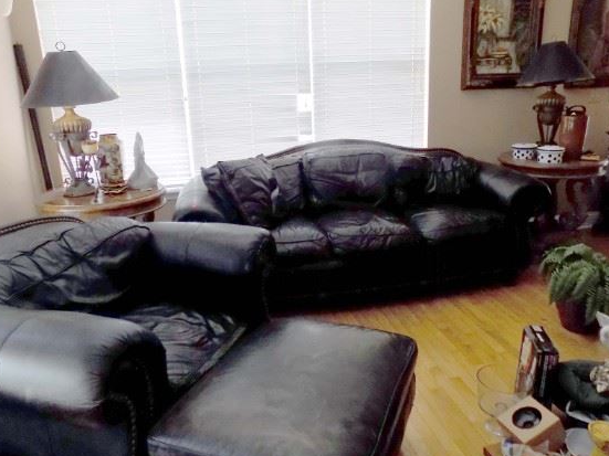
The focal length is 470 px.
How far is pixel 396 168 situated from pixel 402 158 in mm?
72

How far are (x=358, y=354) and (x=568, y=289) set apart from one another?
0.91 metres

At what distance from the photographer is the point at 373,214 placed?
2284 mm

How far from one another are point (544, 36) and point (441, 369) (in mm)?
1986

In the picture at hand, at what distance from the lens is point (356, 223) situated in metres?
2.17

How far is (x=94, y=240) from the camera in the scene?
133 cm

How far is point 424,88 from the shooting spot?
2.68m

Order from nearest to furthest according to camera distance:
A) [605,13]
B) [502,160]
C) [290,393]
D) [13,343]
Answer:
[13,343] → [290,393] → [605,13] → [502,160]

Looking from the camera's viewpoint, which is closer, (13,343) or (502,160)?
(13,343)

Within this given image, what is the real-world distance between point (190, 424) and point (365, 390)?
374 mm

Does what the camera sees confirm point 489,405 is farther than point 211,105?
No

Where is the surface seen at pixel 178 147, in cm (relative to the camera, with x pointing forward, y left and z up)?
(248, 67, 43)

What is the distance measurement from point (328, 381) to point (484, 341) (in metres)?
0.97

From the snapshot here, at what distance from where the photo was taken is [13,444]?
2.31ft

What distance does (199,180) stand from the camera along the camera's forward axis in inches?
86.1

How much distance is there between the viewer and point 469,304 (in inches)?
84.2

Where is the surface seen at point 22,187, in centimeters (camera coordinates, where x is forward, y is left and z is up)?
(101, 61, 9)

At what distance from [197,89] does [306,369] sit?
1802mm

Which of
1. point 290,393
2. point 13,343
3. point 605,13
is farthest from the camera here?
point 605,13

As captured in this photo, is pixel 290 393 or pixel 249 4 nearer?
pixel 290 393

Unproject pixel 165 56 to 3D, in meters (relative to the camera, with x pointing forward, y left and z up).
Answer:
(2.35, 0.70, 0.86)

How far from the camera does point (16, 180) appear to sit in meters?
0.91

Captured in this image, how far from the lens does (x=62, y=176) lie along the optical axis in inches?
82.3
